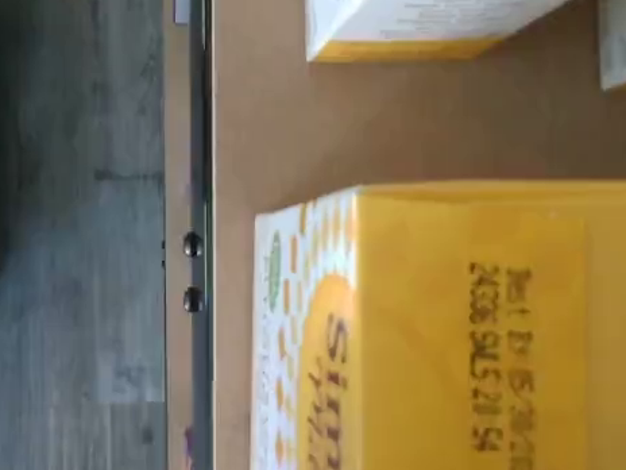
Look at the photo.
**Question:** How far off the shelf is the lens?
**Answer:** It's 0.250 m up.

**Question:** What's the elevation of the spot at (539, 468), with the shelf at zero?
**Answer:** Its height is 0.134 m.

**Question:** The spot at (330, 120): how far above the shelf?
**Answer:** Its height is 0.000 m.

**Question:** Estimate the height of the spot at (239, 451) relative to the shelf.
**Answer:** Its height is 0.000 m.

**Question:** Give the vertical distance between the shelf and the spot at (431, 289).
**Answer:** It's 0.135 m up.

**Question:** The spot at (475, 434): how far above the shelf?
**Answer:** Its height is 0.134 m.

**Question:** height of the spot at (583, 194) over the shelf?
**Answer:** It's 0.132 m up.

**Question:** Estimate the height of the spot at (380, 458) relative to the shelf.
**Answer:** It's 0.133 m up.

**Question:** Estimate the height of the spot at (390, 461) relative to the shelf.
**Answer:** It's 0.133 m up.

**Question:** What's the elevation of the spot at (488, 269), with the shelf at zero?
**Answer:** Its height is 0.135 m.

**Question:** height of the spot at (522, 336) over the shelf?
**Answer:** Its height is 0.135 m.

